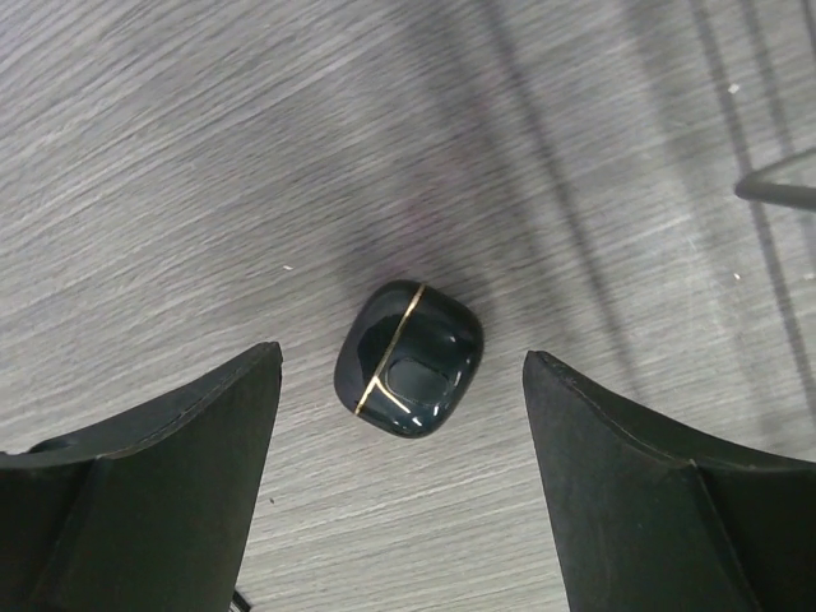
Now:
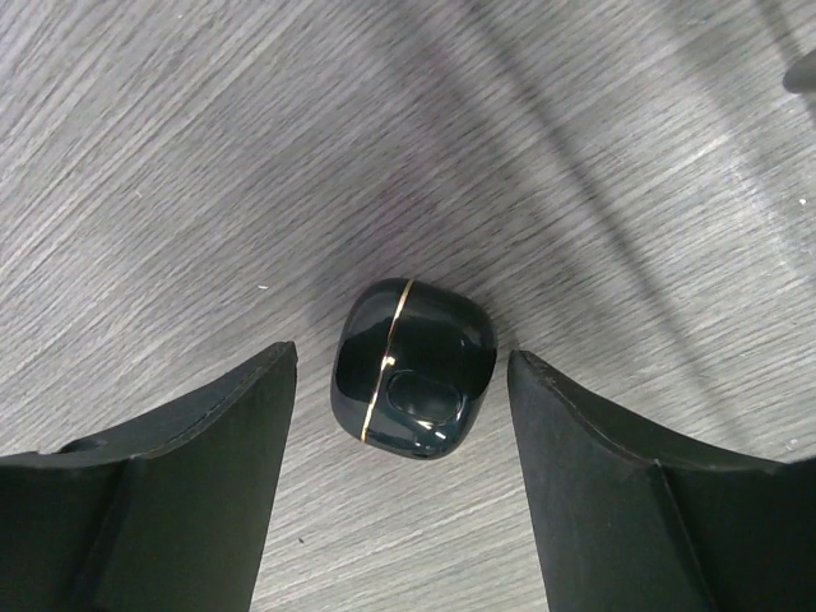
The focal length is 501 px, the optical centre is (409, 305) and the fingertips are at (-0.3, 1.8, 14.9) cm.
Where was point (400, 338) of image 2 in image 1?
[408, 331]
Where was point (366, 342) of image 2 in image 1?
[375, 330]
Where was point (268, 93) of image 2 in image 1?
[330, 105]
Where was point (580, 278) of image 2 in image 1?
[559, 307]
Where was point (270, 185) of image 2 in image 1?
[314, 182]
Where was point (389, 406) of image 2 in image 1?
[387, 386]
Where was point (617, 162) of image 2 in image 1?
[605, 219]
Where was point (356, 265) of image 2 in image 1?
[375, 263]
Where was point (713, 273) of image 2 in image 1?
[663, 320]
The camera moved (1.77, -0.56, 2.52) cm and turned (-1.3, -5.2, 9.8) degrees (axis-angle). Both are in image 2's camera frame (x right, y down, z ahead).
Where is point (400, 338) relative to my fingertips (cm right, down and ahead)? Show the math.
Same point in image 1: (408, 331)
Lens distortion: small
With the camera's turn undone = (408, 331) rotated by (1.3, 5.2, -9.8) degrees = (457, 316)
Shift in x = 457 - 400 = 57 px
Pixels from centre = 457 - 409 = 48 px
Depth = (focal length * move right - pixels from centre * move ahead) / shift = (501 * 1.77 - 48 * 2.52) / 57 = (886.77 - 120.96) / 57 = 765.81 / 57 = 13.4 cm
Right of the camera = (x - centre x) * depth / focal length = (400 - 409) * 13.4 / 501 = -0.2 cm
Down from the camera = (y - centre y) * depth / focal length = (338 - 305) * 13.4 / 501 = 0.9 cm
Offset = (right, down, depth) - fingertips = (-0.2, 0.9, 13.4) - (-0.3, 1.8, 14.9) = (0.1, -0.9, -1.5) cm
Between the fingers? maybe
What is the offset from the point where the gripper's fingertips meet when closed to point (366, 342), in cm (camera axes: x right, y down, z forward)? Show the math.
Same point in image 1: (375, 330)
Lens distortion: small
With the camera's turn undone = (375, 330) rotated by (1.3, 5.2, -9.8) degrees = (424, 320)
Shift in x = 424 - 366 = 58 px
Pixels from centre = 424 - 409 = 15 px
Depth = (focal length * move right - pixels from centre * move ahead) / shift = (501 * 1.77 - 15 * 2.52) / 58 = (886.77 - 37.8) / 58 = 848.97 / 58 = 14.6 cm
Right of the camera = (x - centre x) * depth / focal length = (366 - 409) * 14.6 / 501 = -1.3 cm
Down from the camera = (y - centre y) * depth / focal length = (342 - 305) * 14.6 / 501 = 1.1 cm
Offset = (right, down, depth) - fingertips = (-1.3, 1.1, 14.6) - (-0.3, 1.8, 14.9) = (-1.0, -0.7, -0.3) cm
Between the fingers? yes
